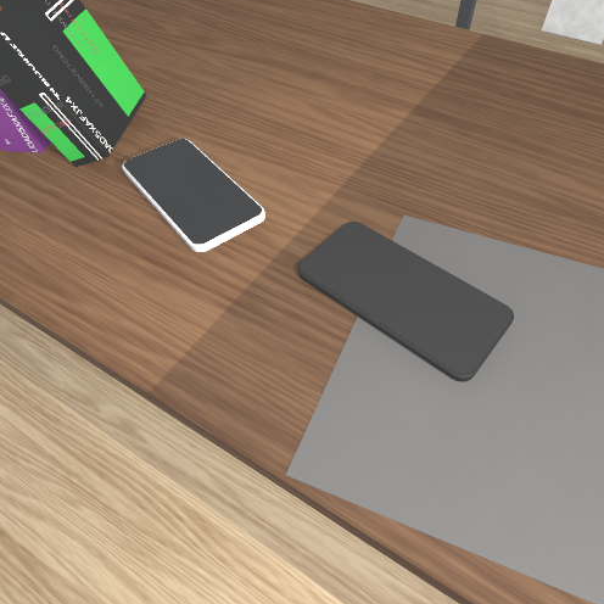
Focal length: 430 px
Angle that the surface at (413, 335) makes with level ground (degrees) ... 1 deg
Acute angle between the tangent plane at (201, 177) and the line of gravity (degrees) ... 90 deg
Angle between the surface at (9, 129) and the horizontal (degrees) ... 90 deg
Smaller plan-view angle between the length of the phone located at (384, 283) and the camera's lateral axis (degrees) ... 42 deg
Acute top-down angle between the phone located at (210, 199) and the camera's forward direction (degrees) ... 33 deg
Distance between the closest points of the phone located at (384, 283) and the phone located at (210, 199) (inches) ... 2.3 in
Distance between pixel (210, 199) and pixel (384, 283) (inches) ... 6.7 in
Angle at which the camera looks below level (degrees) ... 53 deg
